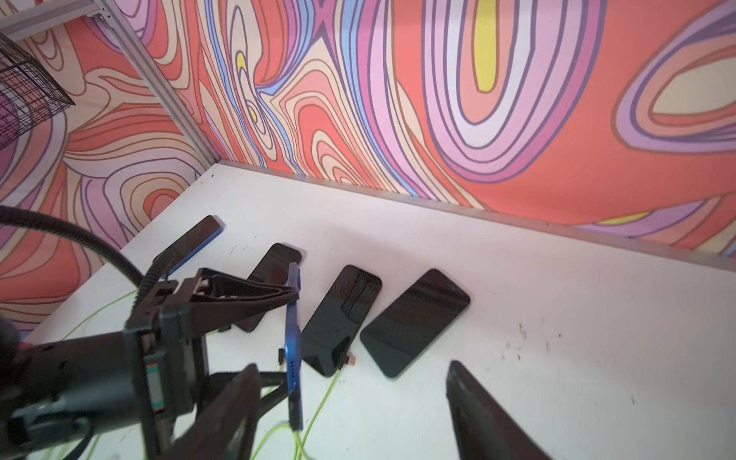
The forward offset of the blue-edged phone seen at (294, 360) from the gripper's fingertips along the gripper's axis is 46 millimeters.
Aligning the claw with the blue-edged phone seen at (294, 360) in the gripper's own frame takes 39 millimeters left and 50 millimeters down.
